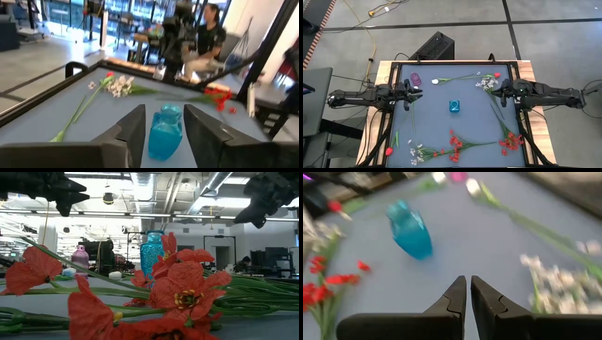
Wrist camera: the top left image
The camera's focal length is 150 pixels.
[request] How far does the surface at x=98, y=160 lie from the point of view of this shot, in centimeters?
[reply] Approximately 3.6 cm.
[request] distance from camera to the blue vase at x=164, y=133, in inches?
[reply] I'd estimate 12.1 in.
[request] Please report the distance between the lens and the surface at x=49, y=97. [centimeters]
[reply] Estimated at 47.4 cm.
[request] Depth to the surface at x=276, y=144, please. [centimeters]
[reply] Around 3.6 cm.
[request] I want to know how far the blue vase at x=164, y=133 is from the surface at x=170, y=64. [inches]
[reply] roughly 18.1 in
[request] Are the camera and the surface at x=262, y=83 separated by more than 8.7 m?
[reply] no
